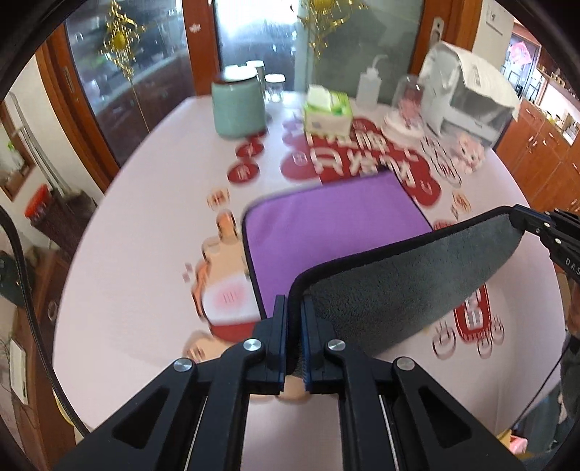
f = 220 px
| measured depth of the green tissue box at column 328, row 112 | 0.392 m. |
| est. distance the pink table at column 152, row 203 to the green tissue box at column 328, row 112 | 0.381 m. |
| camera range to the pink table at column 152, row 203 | 0.339 m. |
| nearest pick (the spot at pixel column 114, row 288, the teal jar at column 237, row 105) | The spot at pixel column 114, row 288. |
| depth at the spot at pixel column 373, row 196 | 0.344 m. |
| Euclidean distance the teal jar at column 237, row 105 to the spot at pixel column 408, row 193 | 0.359 m. |
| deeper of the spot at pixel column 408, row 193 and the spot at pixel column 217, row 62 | The spot at pixel column 217, row 62. |
